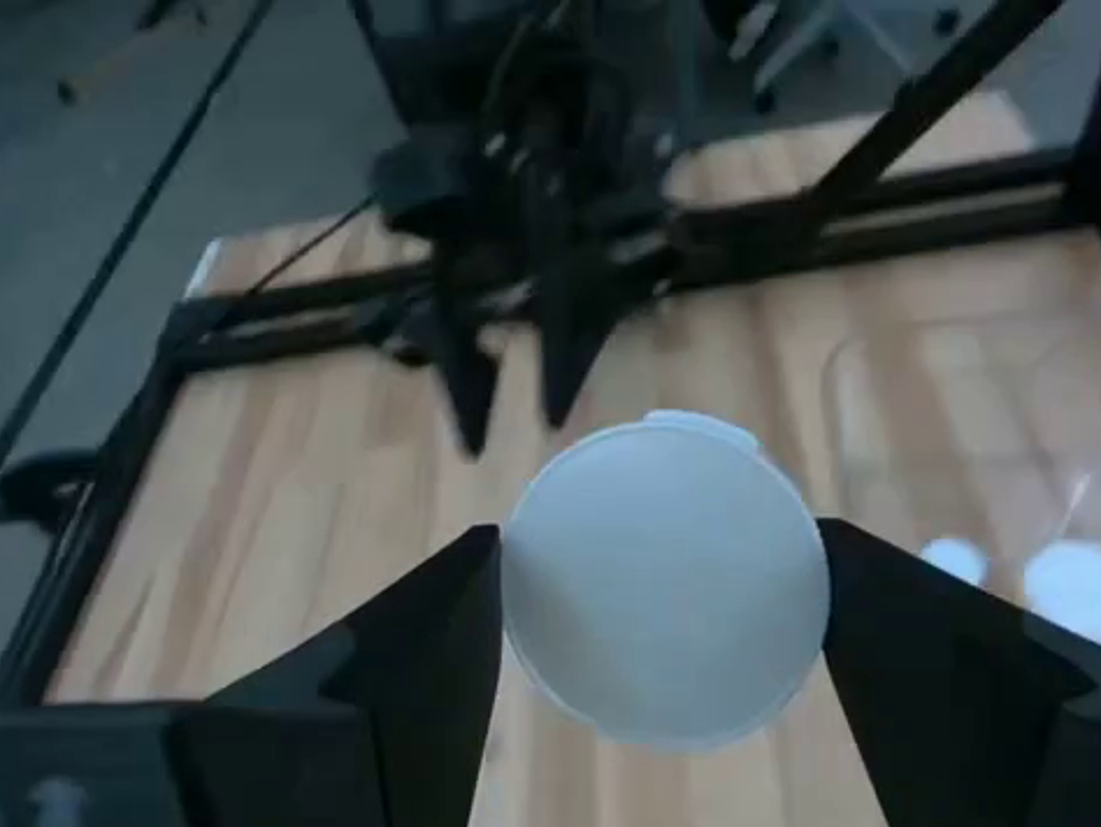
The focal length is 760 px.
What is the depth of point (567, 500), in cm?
10.1
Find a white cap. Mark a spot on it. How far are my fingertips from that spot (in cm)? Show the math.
Where the fingertips would meet: at (655, 557), depth ≈ 11.0 cm
White cap: at (663, 554), depth ≈ 9.8 cm
Forward = object depth - fingertip depth = 9.8 - 11.0 = -1.2 cm
Right of the fingertips ≈ 0.0 cm
Down from the fingertips ≈ -0.2 cm
Total distance = √(forward² + right² + down²) = √((-1.2)² + 0.0² + (-0.2)²) = 1.2 cm
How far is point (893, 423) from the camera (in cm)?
46.4
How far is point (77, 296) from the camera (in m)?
2.415
